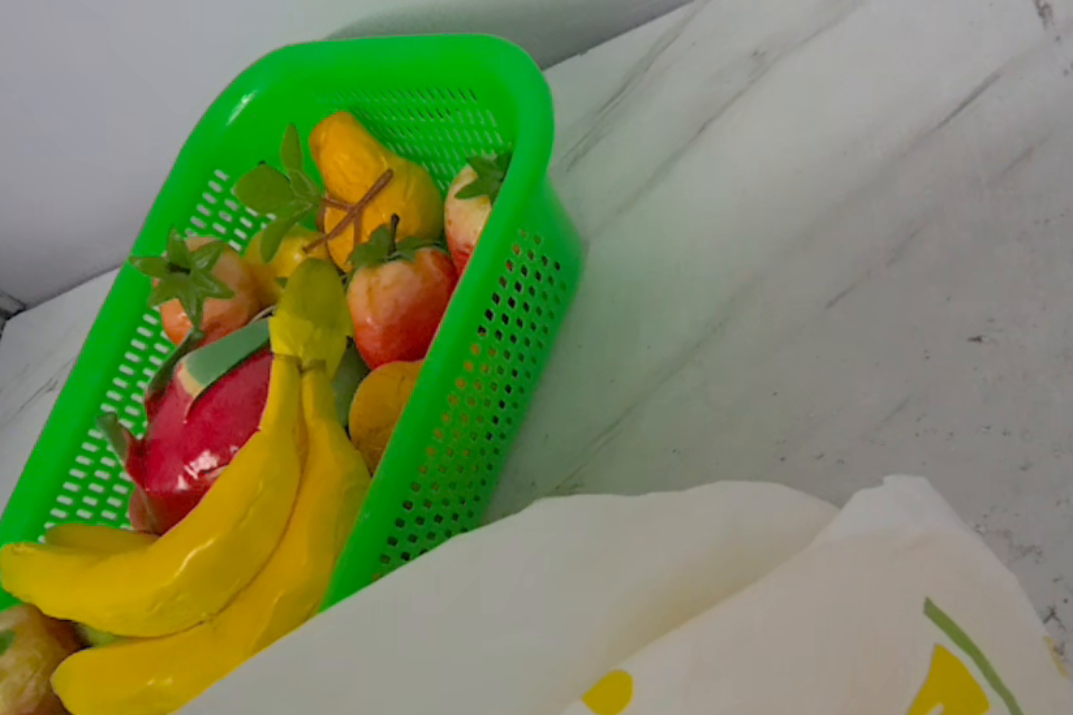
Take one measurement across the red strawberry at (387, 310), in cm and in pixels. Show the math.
Physical size ≈ 5.7 cm
Edge pixels: (366, 362), (415, 244)
Apparent size = √((415 - 366)² + (362 - 244)²) = 128 px
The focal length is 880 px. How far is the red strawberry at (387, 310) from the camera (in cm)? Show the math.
Depth = focal length · physical size / apparent size = 880 · 5.7 / 128 = 39.2 cm
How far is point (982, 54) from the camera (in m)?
0.36
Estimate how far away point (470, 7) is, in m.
0.50
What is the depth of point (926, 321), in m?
0.33
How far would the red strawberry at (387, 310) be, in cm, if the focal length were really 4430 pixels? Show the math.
Depth = focal length · physical size / apparent size = 4430 · 5.7 / 128 = 197.3 cm
